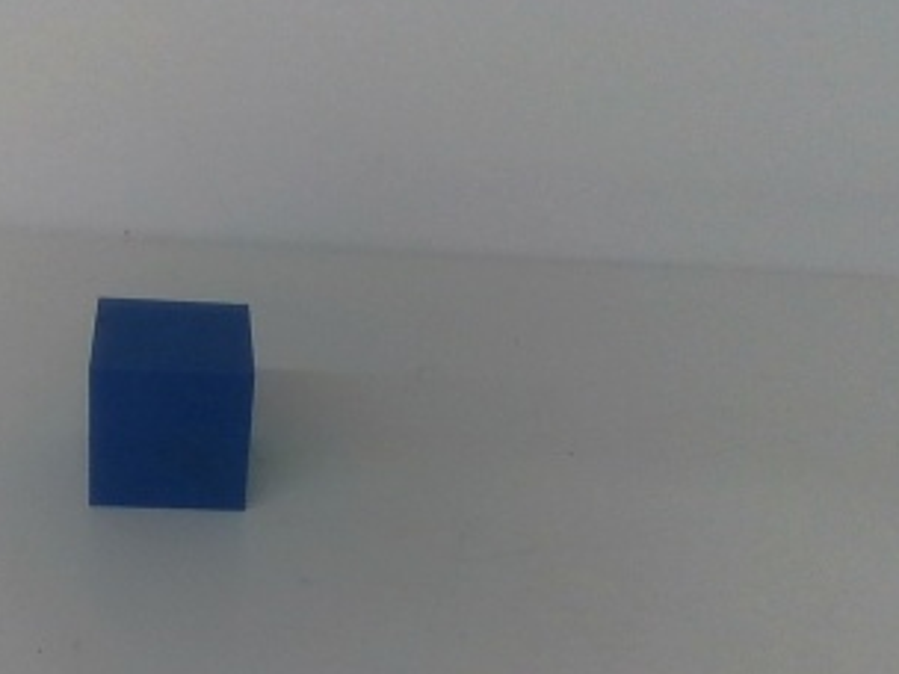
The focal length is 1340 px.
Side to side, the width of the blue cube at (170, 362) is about 4.9 centimeters.
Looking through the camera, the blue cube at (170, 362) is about 41.3 centimeters away.
